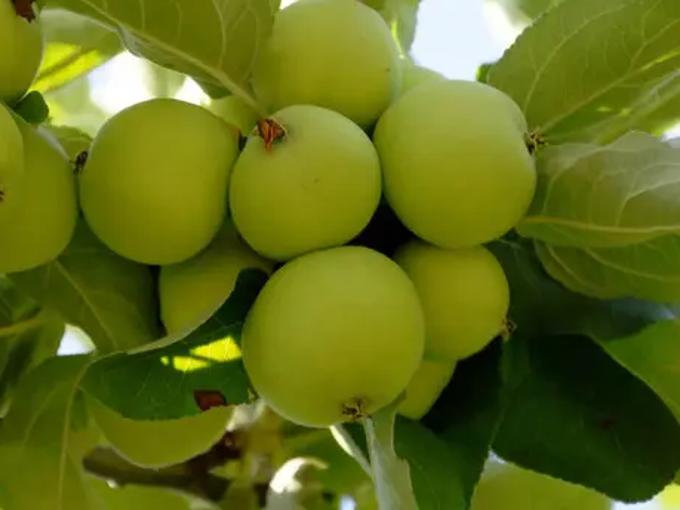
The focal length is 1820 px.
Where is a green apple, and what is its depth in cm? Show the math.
Location: (334, 335)
Opposite edges: (261, 396), (406, 276)
Apparent size = √((406 − 261)² + (396 − 276)²) = 188 px
Real size ≈ 5.2 cm
Distance from the camera = focal length × real size ÷ apparent size = 1820 × 5.2 ÷ 188 = 50.3 cm
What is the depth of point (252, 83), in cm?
56.6
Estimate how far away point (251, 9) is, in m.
0.548
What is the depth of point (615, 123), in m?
0.597
